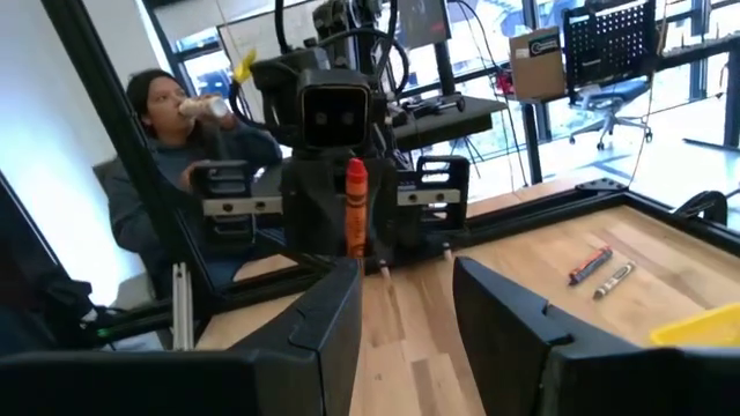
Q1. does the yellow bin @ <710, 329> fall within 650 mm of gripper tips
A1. yes

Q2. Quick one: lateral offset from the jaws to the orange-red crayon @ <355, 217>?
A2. left: 20 mm

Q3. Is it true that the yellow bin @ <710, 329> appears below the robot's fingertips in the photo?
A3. yes

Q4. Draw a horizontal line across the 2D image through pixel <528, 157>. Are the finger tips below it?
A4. yes

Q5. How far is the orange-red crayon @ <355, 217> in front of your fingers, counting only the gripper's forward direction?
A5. around 60 mm

